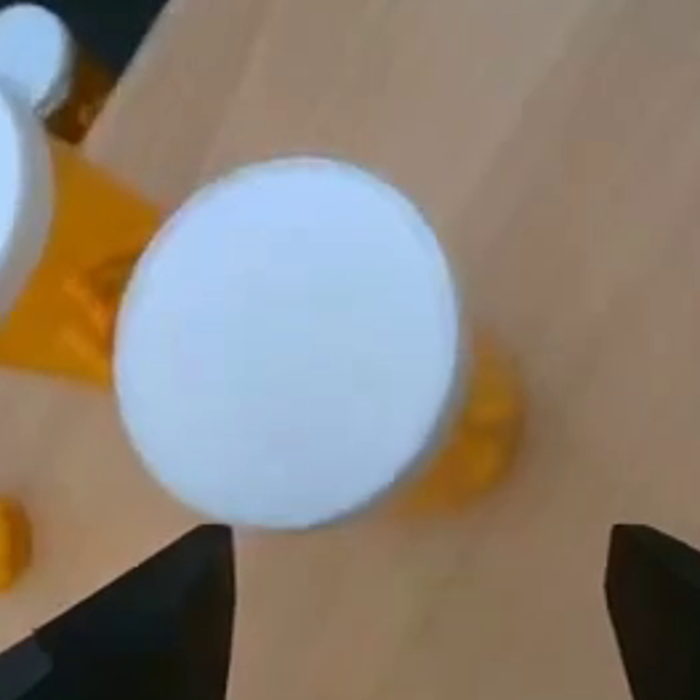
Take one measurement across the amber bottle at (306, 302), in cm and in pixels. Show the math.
Actual span ≈ 4.4 cm
Opposite edges: (287, 157), (336, 523)
Span in pixels = √((336 − 287)² + (523 − 157)²) = 369 px
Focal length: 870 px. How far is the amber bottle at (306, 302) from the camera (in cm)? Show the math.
Distance = focal length × actual span / span in pixels = 870 × 4.4 / 369 = 10.4 cm
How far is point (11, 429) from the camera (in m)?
0.20
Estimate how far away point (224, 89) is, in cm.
18.6
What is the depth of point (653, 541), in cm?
10.6
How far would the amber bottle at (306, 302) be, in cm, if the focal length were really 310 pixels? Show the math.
Distance = focal length × actual span / span in pixels = 310 × 4.4 / 369 = 3.7 cm
